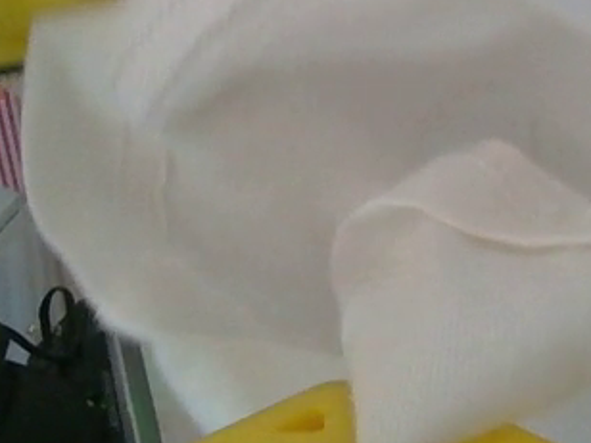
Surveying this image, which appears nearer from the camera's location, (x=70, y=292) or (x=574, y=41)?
(x=574, y=41)

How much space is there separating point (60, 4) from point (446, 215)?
5.5cm

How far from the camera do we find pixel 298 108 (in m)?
0.095

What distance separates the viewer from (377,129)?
0.097 meters

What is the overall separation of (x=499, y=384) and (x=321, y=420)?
0.79 inches

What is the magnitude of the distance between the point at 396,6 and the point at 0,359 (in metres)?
0.406

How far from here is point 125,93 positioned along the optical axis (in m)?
0.097

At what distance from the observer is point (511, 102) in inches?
3.64

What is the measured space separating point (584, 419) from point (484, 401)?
23.0 centimetres

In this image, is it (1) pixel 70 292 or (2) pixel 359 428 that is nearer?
(2) pixel 359 428

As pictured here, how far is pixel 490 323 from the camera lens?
7.9 centimetres

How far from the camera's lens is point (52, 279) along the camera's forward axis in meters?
0.620

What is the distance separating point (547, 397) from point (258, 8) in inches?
2.14

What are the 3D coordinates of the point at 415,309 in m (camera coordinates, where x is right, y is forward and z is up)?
(0.013, 0.082, -0.009)

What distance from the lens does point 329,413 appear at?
85 mm

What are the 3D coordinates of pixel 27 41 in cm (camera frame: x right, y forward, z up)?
(-3.9, 11.1, 2.6)

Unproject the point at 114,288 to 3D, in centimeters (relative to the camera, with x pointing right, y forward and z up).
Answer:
(-2.7, 11.6, -1.0)

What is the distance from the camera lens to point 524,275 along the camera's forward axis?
0.082 metres

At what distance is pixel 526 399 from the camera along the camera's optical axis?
0.078 metres

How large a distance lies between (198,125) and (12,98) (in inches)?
25.00
